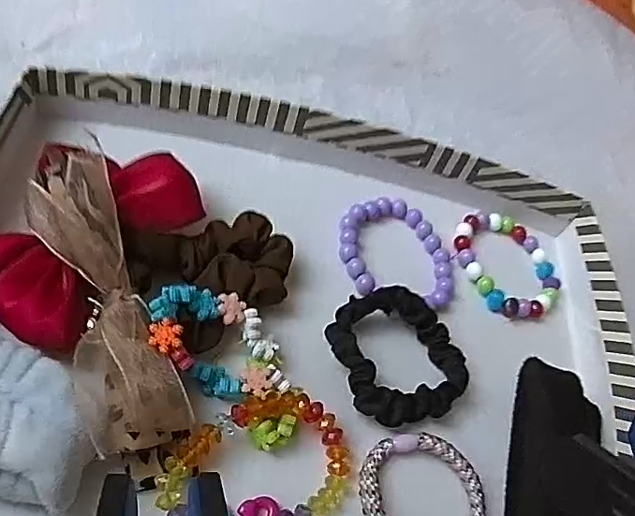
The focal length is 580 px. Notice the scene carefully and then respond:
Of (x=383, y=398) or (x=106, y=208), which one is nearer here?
(x=106, y=208)

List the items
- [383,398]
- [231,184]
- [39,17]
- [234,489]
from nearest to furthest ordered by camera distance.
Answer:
[234,489] → [383,398] → [231,184] → [39,17]

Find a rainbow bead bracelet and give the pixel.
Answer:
(338, 464)

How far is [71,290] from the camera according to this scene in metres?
0.21

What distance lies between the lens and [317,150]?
0.31 meters

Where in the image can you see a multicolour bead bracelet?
(549, 287)

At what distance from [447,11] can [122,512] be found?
403 mm

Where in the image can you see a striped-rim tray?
(605, 315)

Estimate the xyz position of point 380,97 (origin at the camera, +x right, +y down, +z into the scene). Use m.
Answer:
(0.045, -0.105, 0.370)

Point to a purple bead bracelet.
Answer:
(352, 258)

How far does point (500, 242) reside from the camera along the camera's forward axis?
1.084 ft

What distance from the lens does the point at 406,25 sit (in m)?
0.38

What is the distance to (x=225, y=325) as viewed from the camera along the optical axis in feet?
0.76

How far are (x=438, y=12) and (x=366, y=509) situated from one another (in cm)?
33.8

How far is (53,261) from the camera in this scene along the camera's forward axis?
220mm

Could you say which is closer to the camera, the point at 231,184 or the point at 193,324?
the point at 193,324

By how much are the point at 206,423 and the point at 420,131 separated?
244mm

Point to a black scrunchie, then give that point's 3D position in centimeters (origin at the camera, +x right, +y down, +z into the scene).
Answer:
[352,352], at (1.5, 4.0, 24.4)

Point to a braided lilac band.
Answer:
(474, 511)

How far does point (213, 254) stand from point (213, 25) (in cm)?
18.1

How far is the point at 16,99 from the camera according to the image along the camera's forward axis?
0.25 metres

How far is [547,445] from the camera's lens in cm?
23.0

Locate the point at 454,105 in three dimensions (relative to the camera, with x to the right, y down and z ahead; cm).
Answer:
(9.8, -10.5, 38.4)
